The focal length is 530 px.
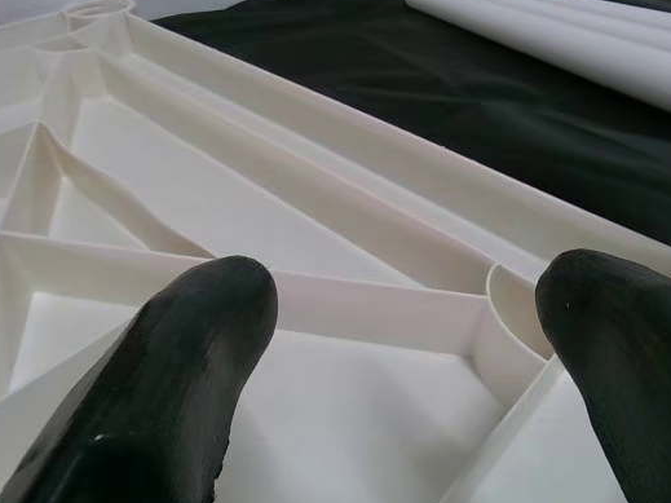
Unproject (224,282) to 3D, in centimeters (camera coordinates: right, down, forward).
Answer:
(-1.8, 0.5, 8.7)

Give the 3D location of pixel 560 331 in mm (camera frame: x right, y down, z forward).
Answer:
(40, 14, 91)

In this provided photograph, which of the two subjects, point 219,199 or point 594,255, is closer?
point 594,255

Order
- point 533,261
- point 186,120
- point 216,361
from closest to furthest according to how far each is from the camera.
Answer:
point 216,361 < point 533,261 < point 186,120

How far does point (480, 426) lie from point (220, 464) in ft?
0.368

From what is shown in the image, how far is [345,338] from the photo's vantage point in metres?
0.200

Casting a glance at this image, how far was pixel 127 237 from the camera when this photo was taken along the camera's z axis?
0.794 feet

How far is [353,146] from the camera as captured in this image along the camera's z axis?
0.918 feet

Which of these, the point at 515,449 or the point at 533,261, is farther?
the point at 533,261

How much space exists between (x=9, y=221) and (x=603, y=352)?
21.2 centimetres

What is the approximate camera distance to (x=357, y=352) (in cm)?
19.7

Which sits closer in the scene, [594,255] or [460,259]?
[594,255]

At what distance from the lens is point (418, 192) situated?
0.260m

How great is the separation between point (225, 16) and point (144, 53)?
0.115 metres

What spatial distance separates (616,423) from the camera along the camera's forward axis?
0.247 ft

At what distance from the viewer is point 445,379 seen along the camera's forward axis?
18.4cm

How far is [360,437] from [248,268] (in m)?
0.101

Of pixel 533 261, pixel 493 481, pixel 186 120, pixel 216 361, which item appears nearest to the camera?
pixel 216 361

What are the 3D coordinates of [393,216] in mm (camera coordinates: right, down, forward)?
(25, -15, 222)

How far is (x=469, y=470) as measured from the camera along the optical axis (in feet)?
0.489

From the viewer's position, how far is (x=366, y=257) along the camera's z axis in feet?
0.758

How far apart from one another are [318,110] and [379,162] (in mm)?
47
